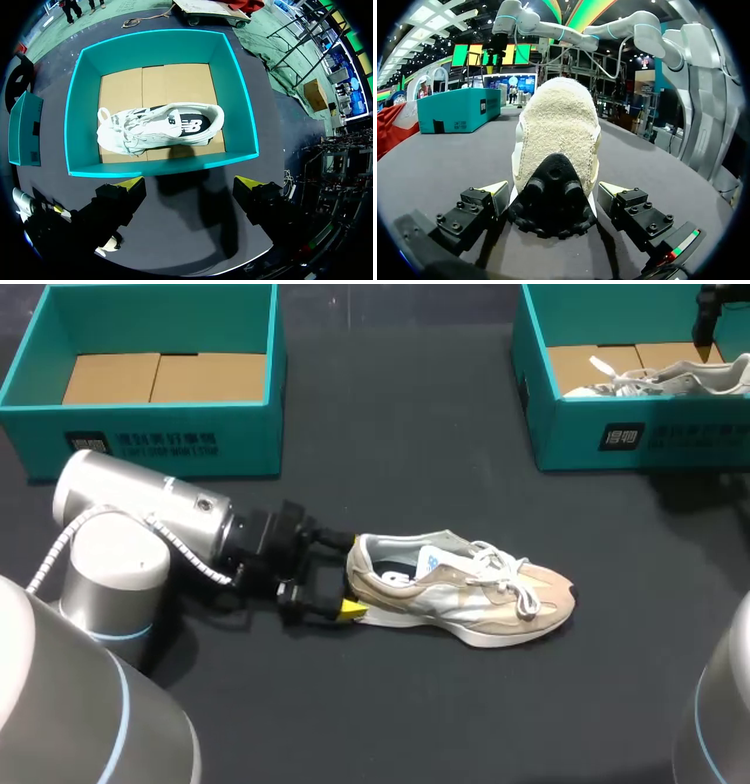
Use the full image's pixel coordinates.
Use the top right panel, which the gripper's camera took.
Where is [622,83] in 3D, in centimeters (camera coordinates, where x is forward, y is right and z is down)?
(226.6, 139.0, -123.3)

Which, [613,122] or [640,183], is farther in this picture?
[613,122]

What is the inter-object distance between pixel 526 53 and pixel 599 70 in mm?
4768

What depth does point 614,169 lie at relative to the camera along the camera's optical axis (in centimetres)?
20.4

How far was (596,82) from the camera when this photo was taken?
2302 millimetres

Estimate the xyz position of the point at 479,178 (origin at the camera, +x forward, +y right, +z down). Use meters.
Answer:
(0.145, -0.116, 0.056)

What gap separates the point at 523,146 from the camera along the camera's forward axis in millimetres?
71

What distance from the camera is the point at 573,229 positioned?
8.3cm

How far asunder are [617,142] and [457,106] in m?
0.503

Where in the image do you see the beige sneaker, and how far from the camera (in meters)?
[555, 134], 0.069 meters

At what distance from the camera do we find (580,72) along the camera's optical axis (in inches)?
83.52

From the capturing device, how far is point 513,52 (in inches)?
179.27

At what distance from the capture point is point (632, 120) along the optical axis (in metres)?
2.973

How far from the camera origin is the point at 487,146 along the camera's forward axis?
246 mm

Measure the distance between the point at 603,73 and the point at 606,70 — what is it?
0.123 m

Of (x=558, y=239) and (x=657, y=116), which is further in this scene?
(x=657, y=116)

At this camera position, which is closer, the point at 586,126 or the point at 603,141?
the point at 586,126

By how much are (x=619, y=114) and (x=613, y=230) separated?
10.256 feet
